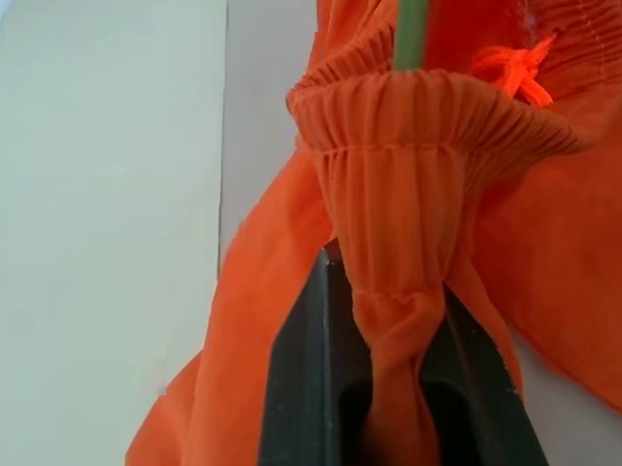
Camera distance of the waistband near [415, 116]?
The z-distance from the camera to the waistband near [415, 116] is 5.8 centimeters.
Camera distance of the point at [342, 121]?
The z-distance from the camera to the point at [342, 121] is 6.0 centimeters.
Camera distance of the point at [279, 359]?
The z-distance from the camera to the point at [279, 359] is 6.3 centimeters.
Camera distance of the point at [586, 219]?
The z-distance from the camera to the point at [586, 219] is 19.3 centimeters.
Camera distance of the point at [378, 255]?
The z-distance from the camera to the point at [378, 255] is 6.1 centimeters.
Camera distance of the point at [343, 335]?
The z-distance from the camera to the point at [343, 335] is 6.3 centimeters.
